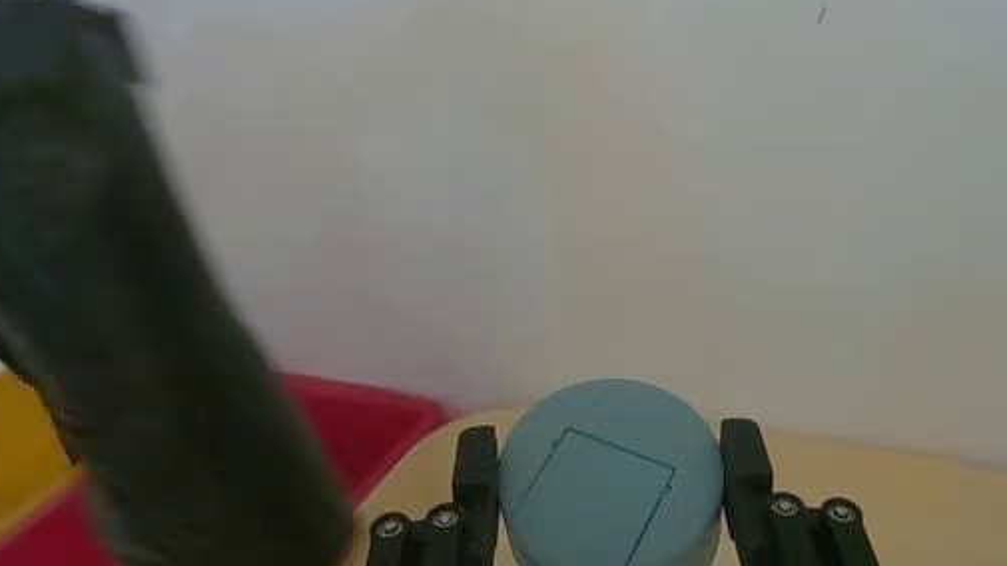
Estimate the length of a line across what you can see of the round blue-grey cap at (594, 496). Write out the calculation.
Physical size ≈ 4.5 cm
Edge pixels: (501, 496), (722, 496)
Size in pixels = 722 − 501 = 221 px
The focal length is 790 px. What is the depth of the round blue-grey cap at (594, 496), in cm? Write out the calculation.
Depth = focal length × physical size ÷ size in pixels = 790 × 4.5 ÷ 221 = 16.1 cm
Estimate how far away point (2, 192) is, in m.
0.155
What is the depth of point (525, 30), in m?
0.349
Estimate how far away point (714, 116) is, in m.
0.332
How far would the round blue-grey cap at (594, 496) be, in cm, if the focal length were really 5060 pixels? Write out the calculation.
Depth = focal length × physical size ÷ size in pixels = 5060 × 4.5 ÷ 221 = 103.0 cm
